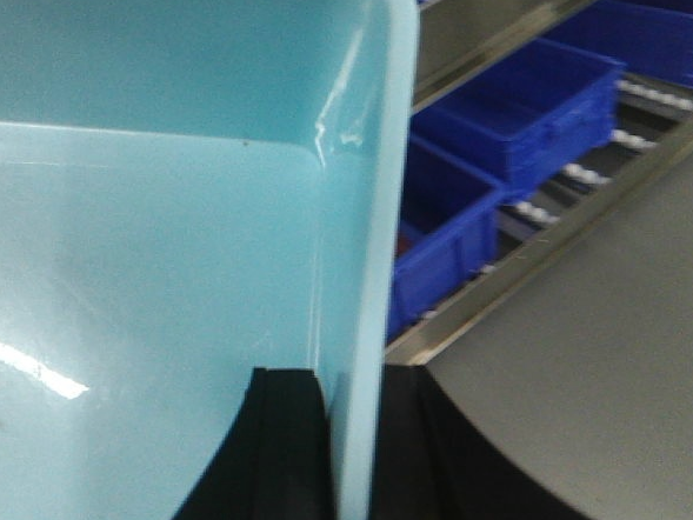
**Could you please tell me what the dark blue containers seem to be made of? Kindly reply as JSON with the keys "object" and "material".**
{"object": "dark blue containers", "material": "plastic"}

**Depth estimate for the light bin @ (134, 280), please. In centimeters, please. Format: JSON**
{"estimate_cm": 17.5}

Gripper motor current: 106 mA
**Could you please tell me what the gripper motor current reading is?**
The gripper motor current is 106 mA.

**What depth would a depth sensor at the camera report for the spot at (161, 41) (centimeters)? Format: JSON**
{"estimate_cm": 15.8}

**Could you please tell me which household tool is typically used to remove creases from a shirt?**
A clothes iron

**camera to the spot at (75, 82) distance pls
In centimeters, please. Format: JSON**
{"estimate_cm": 17.1}

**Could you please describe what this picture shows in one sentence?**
A close-up of a light blue container with dark gripper fingers at its edge, with several blue bins on a roller track in the background above a grey floor.

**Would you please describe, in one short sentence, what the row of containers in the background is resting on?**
They are resting on a metal-framed track with rows of small white rollers.

